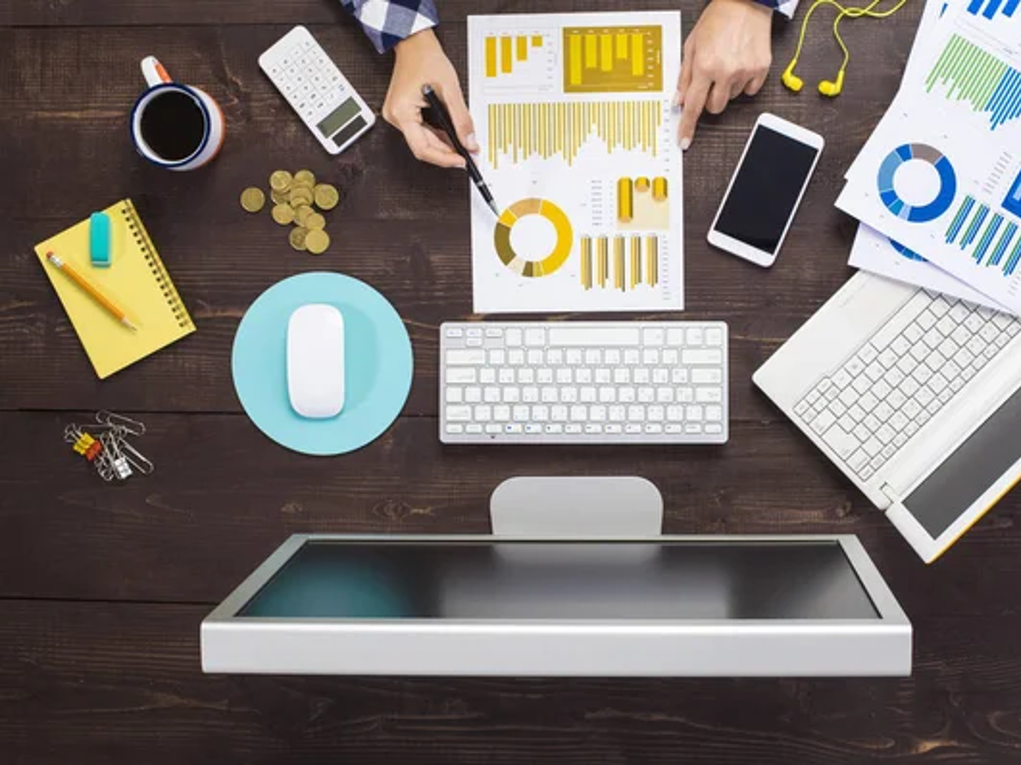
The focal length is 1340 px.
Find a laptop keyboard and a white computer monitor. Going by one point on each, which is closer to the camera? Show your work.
Laptop keyboard: pixel (902, 377), depth ≈ 127.4 cm
White computer monitor: pixel (564, 610), depth ≈ 104.8 cm
Comparison: 104.8 < 127.4
Closer: white computer monitor
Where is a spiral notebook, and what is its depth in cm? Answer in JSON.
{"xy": [122, 287], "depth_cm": 133.0}
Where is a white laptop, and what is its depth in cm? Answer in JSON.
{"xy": [935, 400], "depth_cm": 126.8}
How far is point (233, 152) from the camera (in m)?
1.334
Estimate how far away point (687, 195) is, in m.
1.311
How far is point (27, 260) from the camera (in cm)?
134.9
